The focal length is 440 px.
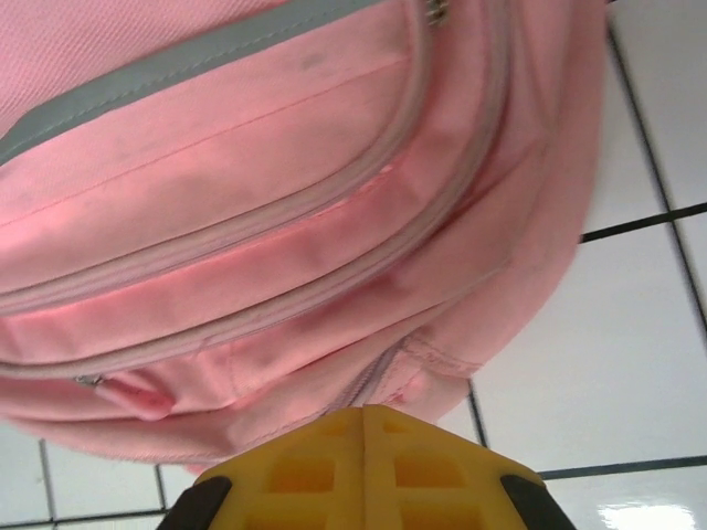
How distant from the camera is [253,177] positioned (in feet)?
0.488

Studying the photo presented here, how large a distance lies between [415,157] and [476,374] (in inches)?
4.29

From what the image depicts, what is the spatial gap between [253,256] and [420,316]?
0.064m

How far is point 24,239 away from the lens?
0.512 ft

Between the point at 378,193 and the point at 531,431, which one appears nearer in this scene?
the point at 378,193

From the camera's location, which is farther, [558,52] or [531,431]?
[531,431]

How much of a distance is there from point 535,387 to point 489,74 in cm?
13.5

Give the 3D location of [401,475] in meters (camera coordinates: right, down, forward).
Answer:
(0.008, 0.033, 0.070)

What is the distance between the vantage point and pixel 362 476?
6.3 centimetres

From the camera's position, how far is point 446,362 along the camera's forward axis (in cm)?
17.5

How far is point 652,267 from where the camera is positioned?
0.601ft

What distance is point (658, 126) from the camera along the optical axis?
0.183m

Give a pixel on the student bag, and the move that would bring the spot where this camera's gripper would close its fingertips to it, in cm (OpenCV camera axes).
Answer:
[276,199], offset (-2.8, -5.9, 5.7)

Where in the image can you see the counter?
[619, 364]

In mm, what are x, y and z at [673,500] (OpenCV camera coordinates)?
(133, 96, 180)

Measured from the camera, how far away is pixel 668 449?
0.591ft

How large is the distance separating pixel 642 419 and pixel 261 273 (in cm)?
17.0

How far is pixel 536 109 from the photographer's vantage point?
0.523 ft
